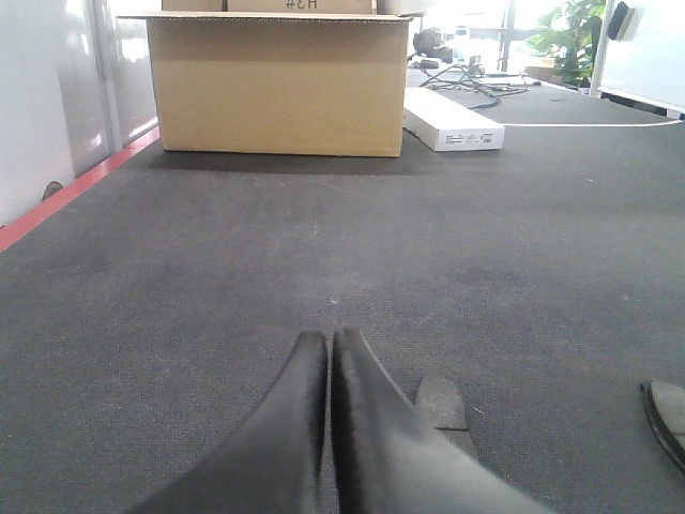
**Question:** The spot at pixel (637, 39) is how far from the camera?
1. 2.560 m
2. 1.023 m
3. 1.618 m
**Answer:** 3.

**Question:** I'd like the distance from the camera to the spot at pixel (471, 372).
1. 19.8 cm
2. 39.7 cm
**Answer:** 2.

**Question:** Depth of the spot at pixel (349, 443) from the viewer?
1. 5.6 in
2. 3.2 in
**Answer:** 2.

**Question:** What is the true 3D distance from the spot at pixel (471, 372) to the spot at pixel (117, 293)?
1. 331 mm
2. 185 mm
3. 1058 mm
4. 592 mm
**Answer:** 1.

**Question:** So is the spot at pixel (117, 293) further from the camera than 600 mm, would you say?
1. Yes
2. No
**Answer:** 2.

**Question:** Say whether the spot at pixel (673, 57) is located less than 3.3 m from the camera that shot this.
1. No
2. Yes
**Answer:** 2.

